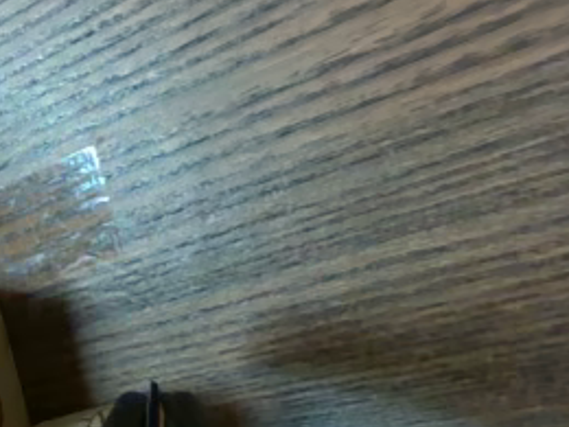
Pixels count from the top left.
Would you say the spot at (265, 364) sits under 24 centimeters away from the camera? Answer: yes
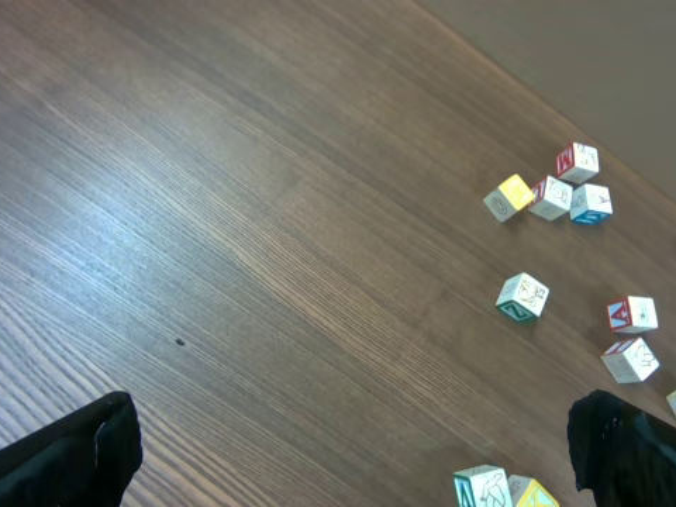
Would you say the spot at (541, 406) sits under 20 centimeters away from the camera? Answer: no
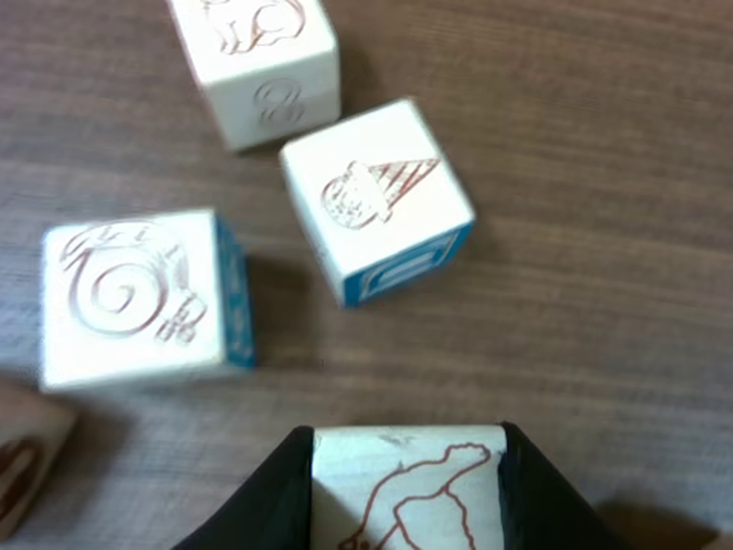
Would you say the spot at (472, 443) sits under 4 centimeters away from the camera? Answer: no
